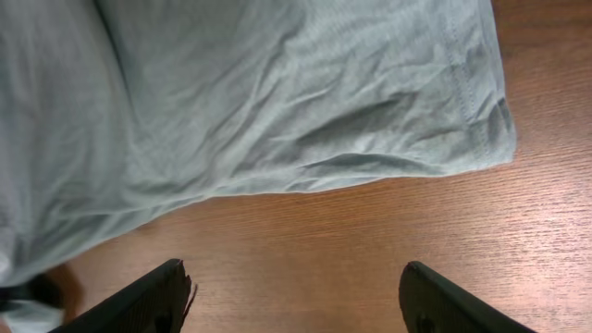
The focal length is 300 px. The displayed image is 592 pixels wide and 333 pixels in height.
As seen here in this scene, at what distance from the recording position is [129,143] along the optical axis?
0.880 feet

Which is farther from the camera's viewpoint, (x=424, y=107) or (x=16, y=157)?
(x=16, y=157)

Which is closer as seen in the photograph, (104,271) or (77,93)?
(77,93)

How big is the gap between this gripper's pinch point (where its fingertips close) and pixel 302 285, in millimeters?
193

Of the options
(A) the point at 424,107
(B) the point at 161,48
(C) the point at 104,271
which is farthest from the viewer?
(C) the point at 104,271

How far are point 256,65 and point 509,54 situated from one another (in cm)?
16.4

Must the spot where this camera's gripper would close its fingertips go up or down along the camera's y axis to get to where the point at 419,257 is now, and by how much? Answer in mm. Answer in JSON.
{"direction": "down", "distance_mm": 38}

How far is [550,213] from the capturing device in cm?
20.3

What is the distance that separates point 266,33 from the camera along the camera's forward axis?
0.21 m

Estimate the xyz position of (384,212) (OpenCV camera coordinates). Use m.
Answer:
(0.071, 0.036, 0.233)

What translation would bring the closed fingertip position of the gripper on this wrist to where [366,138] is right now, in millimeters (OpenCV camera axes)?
(52, -54, 117)

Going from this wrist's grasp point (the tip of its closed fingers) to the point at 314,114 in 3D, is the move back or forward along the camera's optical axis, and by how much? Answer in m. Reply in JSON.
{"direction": "forward", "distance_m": 0.124}

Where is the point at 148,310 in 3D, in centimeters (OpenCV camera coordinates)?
(-3.4, 3.4, 7.0)

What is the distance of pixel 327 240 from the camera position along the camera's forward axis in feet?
0.83

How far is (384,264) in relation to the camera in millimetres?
246

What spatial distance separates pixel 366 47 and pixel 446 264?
17.3 cm

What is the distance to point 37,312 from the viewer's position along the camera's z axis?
1.163 feet

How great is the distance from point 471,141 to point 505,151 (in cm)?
2.2

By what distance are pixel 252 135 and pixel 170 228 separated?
0.14 meters

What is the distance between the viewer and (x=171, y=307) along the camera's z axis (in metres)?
0.08

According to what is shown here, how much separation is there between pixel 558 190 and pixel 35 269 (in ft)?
1.65

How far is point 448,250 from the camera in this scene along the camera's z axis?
0.23 meters

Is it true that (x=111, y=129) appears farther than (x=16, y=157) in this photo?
No

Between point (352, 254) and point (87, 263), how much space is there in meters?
0.30

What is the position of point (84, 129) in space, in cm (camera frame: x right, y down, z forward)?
(-19.0, -3.2, 27.1)

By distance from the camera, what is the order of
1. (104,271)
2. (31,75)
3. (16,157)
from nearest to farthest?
(31,75), (16,157), (104,271)

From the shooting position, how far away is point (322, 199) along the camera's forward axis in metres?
0.24
